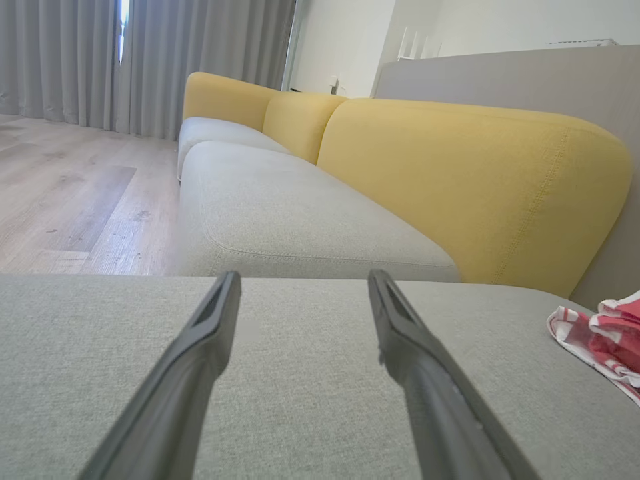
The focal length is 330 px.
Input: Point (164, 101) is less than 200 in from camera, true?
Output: yes
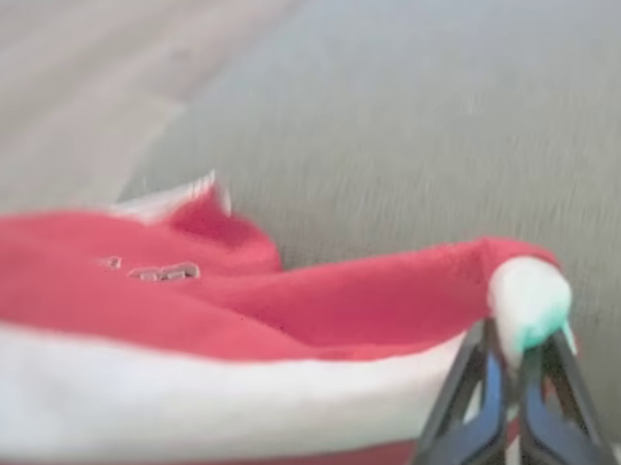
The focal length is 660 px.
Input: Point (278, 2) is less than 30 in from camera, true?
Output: no
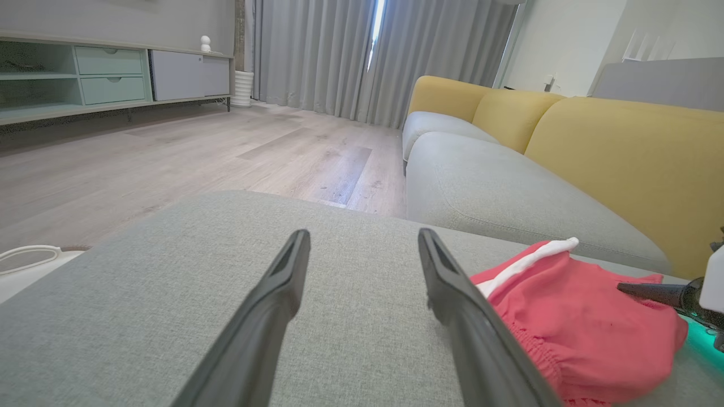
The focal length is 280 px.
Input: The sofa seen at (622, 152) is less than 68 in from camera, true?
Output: yes
